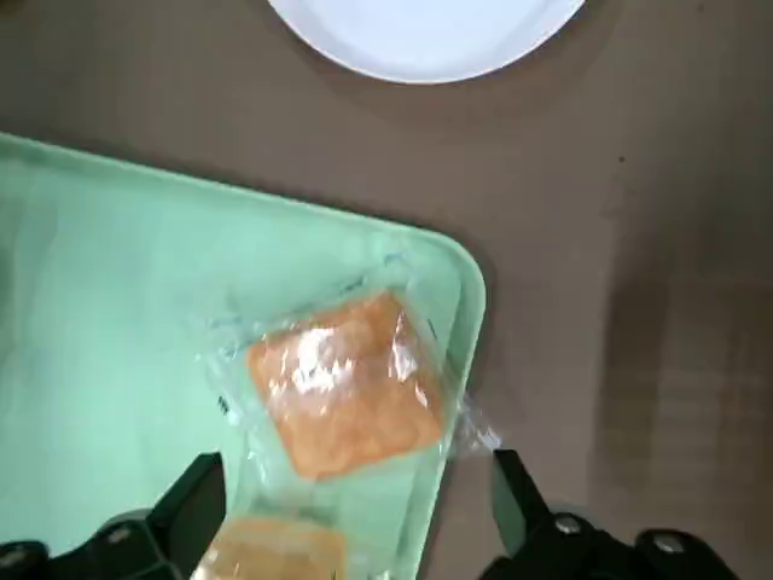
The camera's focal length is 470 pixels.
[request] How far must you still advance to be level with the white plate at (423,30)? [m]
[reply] 0.10 m.
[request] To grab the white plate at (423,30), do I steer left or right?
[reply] Right.
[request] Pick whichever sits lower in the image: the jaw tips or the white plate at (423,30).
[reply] The jaw tips.
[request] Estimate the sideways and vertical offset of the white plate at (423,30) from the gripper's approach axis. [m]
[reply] Right 0.03 m, up 0.18 m.
